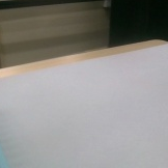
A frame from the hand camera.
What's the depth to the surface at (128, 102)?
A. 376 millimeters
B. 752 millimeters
A. 376 millimeters
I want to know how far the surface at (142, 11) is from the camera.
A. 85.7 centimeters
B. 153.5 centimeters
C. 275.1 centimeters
B. 153.5 centimeters
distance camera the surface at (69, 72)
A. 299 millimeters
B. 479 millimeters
B. 479 millimeters
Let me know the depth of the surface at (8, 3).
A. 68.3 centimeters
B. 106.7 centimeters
B. 106.7 centimeters
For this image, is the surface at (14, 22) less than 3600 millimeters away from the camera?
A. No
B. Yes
B. Yes
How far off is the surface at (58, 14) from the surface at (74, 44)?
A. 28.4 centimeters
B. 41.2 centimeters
A. 28.4 centimeters
